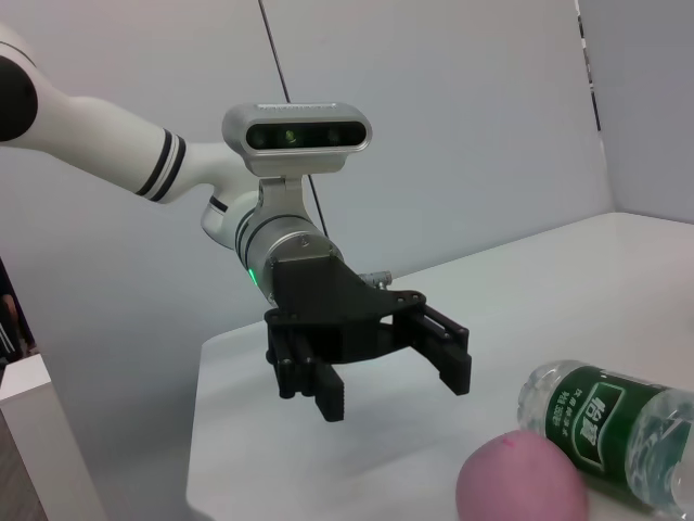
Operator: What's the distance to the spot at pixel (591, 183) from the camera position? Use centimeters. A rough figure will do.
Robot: approx. 94 cm
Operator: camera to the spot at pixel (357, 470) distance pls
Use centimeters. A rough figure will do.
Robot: approx. 45 cm
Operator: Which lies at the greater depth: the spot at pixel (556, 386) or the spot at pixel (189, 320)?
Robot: the spot at pixel (189, 320)
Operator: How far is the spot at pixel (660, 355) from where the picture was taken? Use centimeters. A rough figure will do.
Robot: approx. 50 cm
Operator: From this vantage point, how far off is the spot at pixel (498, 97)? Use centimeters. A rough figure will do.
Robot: approx. 89 cm
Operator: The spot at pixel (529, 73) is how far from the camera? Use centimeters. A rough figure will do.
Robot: approx. 89 cm
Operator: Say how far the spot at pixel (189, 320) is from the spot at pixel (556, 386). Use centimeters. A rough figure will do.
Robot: approx. 59 cm
